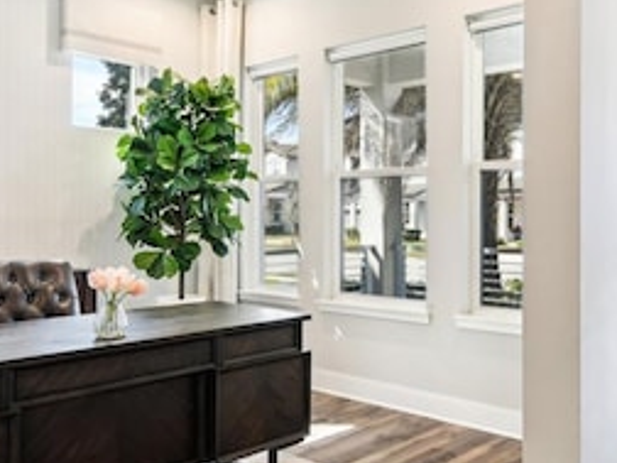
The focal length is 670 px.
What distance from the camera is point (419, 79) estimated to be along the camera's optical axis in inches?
172

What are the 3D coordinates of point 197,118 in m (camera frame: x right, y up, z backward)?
(-0.75, 0.79, -4.78)

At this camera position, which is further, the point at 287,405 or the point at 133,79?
the point at 133,79

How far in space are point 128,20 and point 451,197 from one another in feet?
9.16

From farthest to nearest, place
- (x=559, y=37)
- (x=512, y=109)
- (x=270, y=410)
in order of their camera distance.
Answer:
(x=512, y=109), (x=270, y=410), (x=559, y=37)

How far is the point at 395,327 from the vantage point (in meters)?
4.34

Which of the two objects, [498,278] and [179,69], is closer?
[498,278]

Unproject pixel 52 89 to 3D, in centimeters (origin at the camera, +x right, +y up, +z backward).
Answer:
(-173, 98, -480)

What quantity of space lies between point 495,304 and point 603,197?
1715 millimetres

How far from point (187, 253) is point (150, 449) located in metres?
2.32

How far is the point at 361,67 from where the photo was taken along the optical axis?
475cm

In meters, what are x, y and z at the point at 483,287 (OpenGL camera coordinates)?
(1.09, -0.34, -4.00)

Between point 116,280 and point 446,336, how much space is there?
2.25 metres

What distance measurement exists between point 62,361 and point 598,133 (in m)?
1.98

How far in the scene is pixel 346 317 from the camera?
4663 mm

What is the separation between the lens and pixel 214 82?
5.51m

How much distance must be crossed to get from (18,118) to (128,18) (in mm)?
1120

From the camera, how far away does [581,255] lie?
222 cm

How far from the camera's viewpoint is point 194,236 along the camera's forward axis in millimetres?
5159

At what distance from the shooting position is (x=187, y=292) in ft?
17.9

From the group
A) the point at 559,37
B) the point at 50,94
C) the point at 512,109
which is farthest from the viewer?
the point at 50,94

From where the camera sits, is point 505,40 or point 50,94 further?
point 50,94

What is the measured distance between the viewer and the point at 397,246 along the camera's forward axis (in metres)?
4.48
